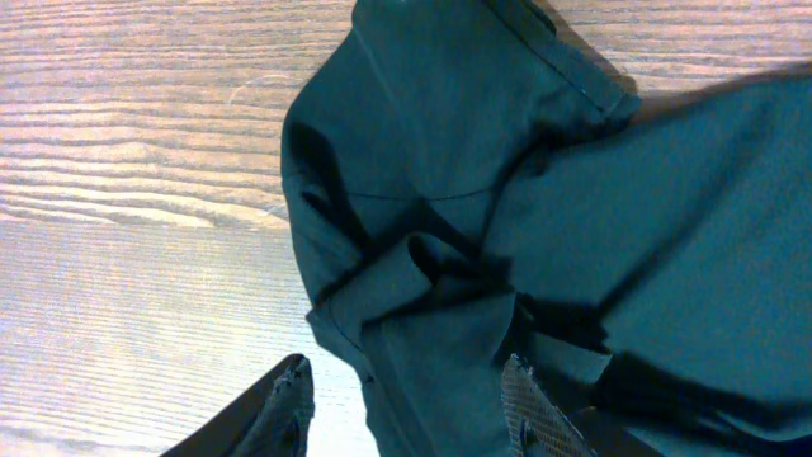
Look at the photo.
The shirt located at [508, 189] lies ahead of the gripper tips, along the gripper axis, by 0.140 m.
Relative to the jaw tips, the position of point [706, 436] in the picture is lower.
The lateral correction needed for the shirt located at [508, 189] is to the right.
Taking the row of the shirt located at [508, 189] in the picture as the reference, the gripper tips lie below it.
